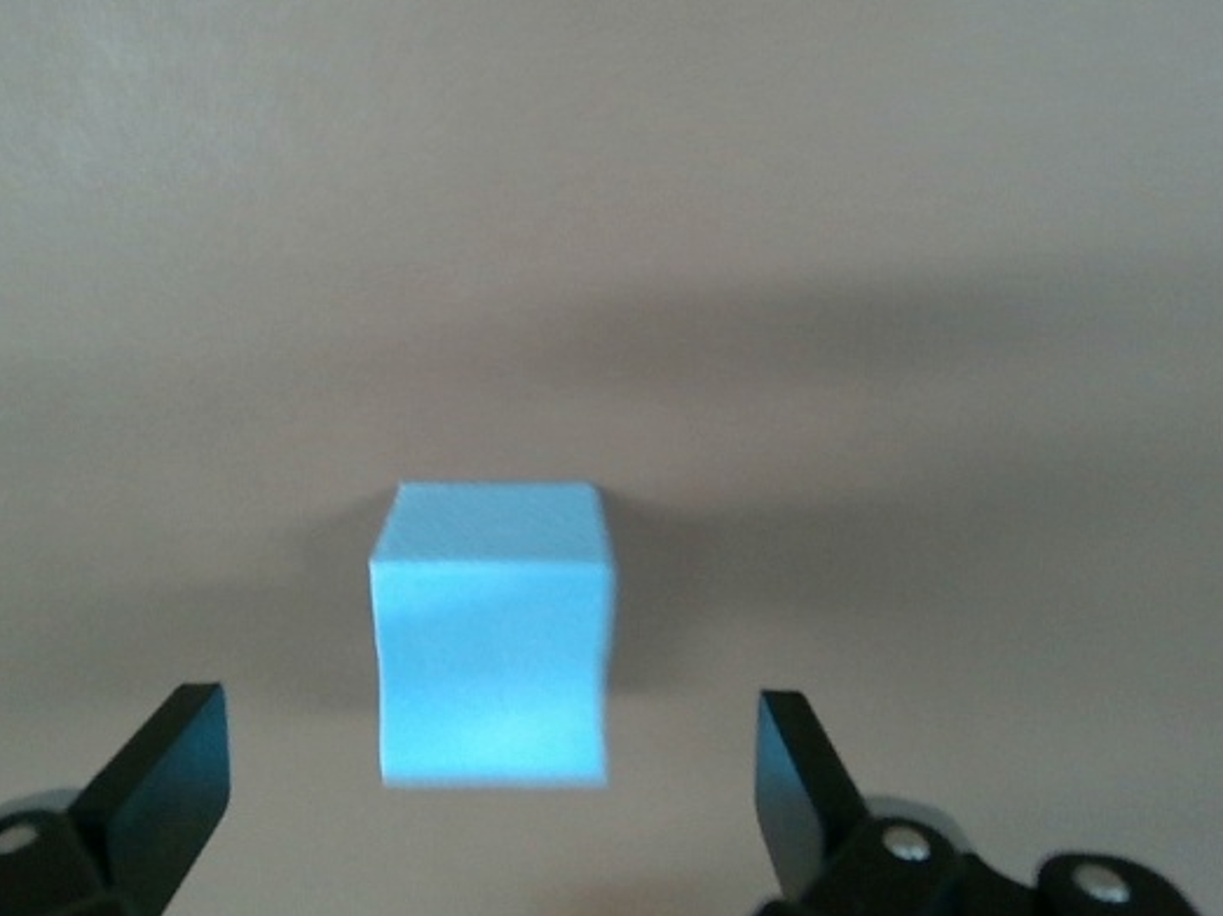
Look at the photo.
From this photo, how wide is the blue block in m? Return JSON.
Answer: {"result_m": 0.057}
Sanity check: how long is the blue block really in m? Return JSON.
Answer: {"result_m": 0.084}
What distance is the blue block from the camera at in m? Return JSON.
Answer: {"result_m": 0.219}
